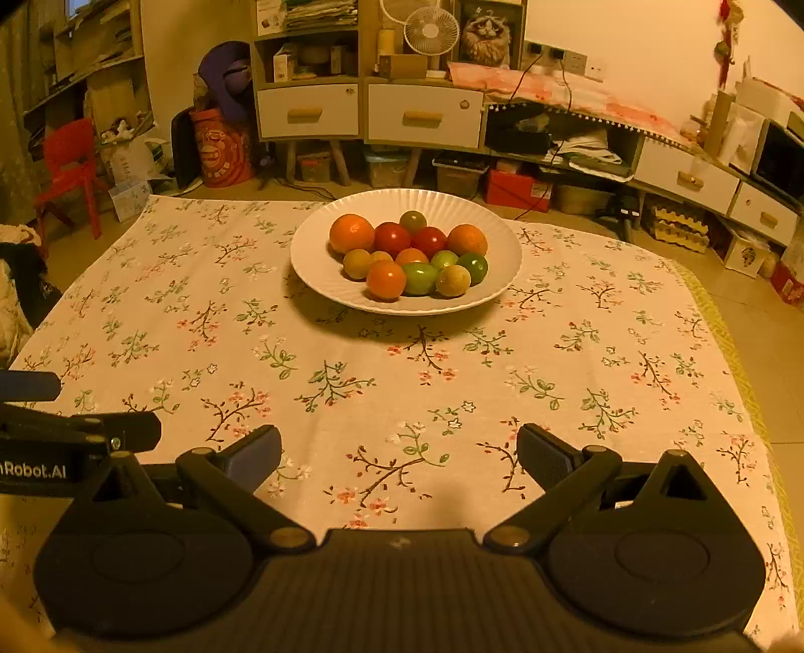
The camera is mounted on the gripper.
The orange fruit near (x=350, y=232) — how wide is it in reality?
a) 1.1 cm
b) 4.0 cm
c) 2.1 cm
b
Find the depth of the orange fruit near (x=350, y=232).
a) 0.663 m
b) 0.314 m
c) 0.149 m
b
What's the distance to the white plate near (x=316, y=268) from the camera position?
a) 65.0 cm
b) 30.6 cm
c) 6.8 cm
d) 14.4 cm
b
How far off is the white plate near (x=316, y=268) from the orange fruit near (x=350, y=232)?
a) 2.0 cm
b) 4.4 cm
b
